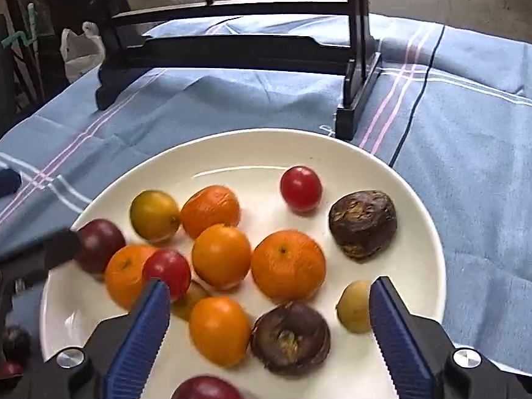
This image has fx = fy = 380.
Q: If the dark wrinkled fruit at pixel <365, 216> were pushed directly away from the centre of the photo, which way would it move in the image, left or right?
A: right
Q: To put the dark wrinkled fruit at pixel <365, 216> dead centre, is aiming the camera a bit more to the left the correct fix?
A: no
